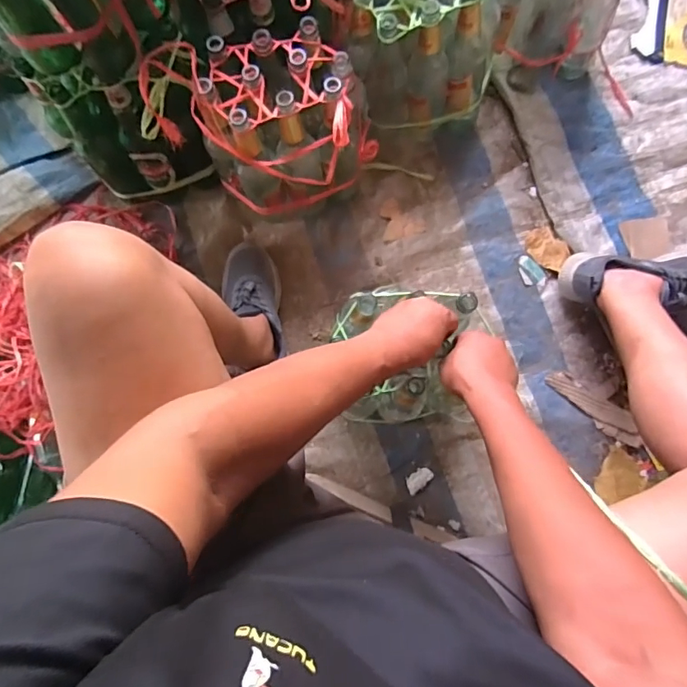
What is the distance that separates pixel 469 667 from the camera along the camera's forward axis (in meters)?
0.249

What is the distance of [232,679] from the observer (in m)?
0.171

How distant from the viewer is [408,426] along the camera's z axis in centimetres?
84.1

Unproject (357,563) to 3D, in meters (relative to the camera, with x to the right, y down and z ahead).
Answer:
(0.010, 0.146, 0.307)

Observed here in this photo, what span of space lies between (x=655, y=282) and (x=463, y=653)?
687mm

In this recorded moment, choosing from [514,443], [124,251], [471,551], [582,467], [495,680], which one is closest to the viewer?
[495,680]

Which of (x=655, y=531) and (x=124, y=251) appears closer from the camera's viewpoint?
(x=124, y=251)

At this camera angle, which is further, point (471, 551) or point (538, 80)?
point (538, 80)

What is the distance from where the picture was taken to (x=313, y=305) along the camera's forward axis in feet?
2.899

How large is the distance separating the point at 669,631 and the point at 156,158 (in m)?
0.867

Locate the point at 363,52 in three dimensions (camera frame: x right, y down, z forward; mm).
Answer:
(34, -490, 801)

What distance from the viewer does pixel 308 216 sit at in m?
0.878

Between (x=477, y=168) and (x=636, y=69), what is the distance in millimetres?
361

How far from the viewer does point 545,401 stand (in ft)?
2.784

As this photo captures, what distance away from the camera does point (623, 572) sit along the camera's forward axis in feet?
1.051

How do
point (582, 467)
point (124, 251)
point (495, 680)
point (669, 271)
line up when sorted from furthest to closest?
point (582, 467) > point (669, 271) > point (124, 251) > point (495, 680)

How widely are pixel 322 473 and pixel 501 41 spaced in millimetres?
827

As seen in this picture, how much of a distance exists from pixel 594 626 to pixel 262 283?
660 millimetres

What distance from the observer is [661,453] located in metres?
0.540

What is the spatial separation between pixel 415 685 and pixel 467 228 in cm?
78.2

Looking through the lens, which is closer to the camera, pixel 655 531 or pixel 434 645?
pixel 434 645

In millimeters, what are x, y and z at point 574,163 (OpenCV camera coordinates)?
(435, -339, 888)

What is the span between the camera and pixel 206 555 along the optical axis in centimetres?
34.5
